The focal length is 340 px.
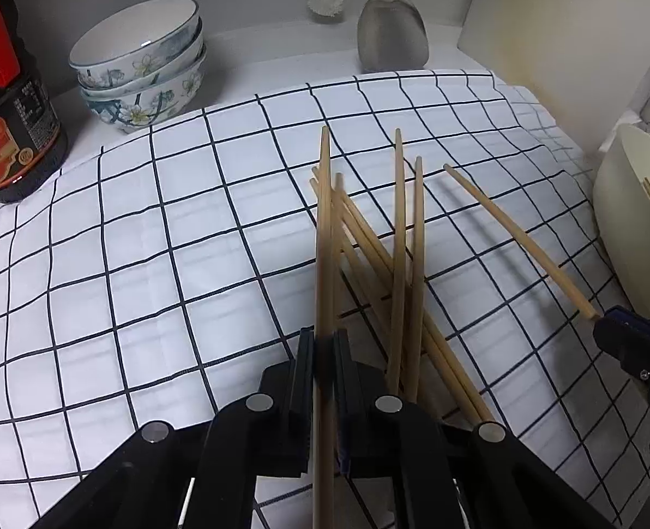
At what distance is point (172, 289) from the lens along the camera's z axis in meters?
0.18

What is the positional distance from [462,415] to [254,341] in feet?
0.41

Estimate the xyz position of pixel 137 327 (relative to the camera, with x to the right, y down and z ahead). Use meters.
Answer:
(-0.109, 0.038, 0.171)

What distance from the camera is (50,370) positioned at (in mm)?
146

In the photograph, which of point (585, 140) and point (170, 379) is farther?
point (585, 140)

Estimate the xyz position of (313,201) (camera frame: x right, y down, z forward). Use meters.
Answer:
(-0.008, -0.044, 0.229)

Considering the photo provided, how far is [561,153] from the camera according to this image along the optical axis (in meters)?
0.31

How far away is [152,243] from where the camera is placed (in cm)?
19.8

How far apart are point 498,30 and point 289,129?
1.247ft

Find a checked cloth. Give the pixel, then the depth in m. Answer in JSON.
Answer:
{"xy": [104, 271], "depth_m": 0.183}

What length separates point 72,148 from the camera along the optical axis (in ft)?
0.80

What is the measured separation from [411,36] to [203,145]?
25.3cm

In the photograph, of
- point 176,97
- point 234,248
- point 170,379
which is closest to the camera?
point 170,379

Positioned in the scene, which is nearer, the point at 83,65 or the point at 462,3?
the point at 83,65

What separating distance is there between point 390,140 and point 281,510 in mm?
279

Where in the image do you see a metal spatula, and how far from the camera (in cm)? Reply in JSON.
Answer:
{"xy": [393, 31], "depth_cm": 28.4}

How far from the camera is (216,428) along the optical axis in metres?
0.07

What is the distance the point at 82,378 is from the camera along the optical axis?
149 mm

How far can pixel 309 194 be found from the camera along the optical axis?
0.23 m
